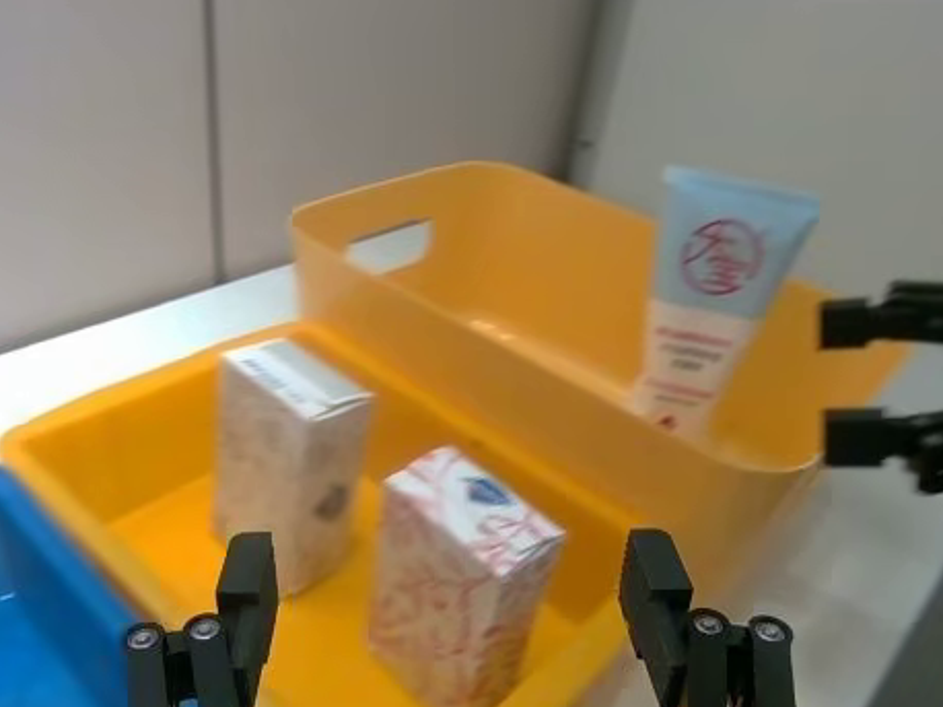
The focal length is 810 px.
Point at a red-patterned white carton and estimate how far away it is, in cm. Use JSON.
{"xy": [468, 555], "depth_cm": 27.6}
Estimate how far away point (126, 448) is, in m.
0.38
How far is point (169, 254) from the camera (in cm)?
57.5
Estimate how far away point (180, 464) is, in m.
0.42
